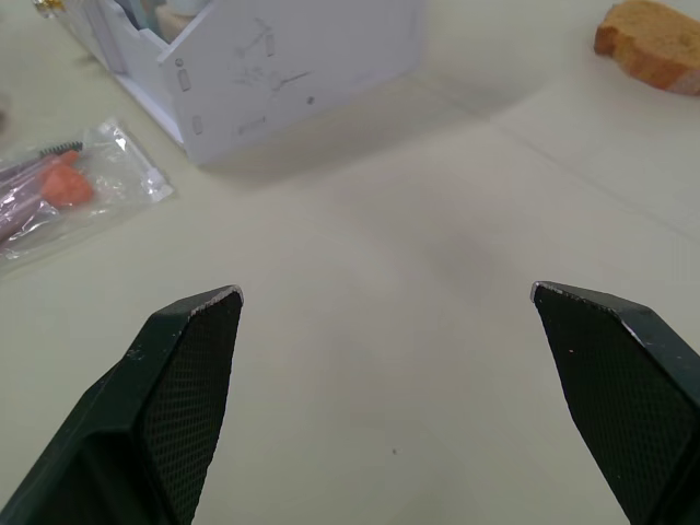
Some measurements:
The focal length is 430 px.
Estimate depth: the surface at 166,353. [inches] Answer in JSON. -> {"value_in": 2.5}
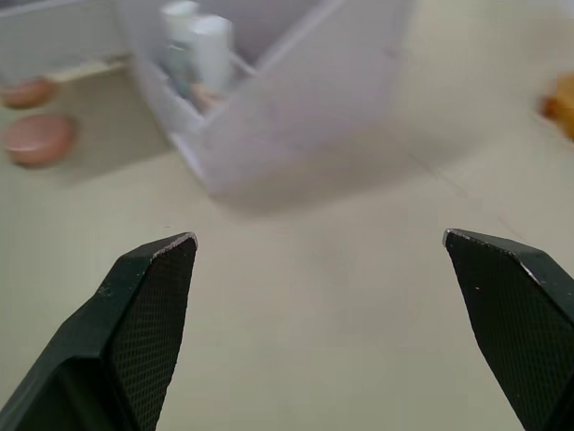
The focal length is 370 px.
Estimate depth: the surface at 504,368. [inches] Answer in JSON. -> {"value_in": 3.0}
